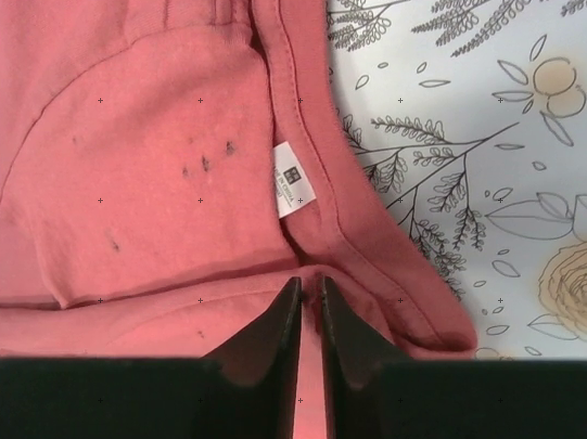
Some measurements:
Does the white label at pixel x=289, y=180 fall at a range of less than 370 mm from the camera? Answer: yes
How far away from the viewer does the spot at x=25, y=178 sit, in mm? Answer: 249
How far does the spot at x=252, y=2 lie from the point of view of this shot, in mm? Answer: 144
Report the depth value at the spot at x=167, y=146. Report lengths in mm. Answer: 188
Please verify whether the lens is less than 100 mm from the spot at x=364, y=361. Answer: yes
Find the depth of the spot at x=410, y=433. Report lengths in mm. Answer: 35
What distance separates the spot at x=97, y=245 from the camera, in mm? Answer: 245
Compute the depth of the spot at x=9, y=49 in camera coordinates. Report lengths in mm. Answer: 206
